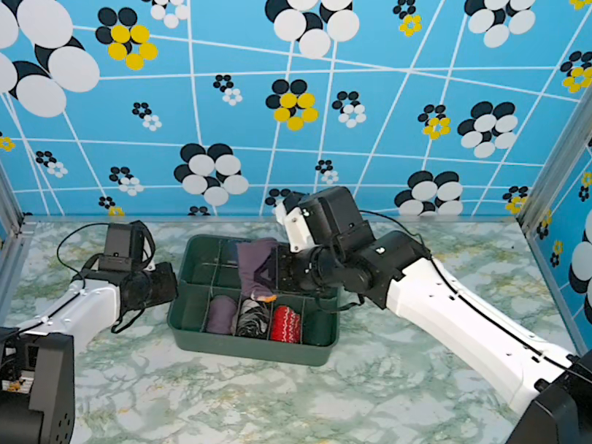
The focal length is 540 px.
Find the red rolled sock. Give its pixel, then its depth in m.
(285, 323), 0.981 m
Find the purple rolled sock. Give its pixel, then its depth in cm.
(223, 310), 99.6 cm
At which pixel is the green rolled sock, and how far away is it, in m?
(320, 326), 0.979 m
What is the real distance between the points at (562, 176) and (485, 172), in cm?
14.8
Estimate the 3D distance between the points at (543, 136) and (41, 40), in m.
0.985
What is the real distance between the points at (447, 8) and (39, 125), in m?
0.782
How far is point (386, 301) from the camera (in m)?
0.604
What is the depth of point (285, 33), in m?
0.938
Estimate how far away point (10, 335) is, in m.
0.539
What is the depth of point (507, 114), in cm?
105.7
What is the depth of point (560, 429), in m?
0.458
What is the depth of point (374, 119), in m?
1.080
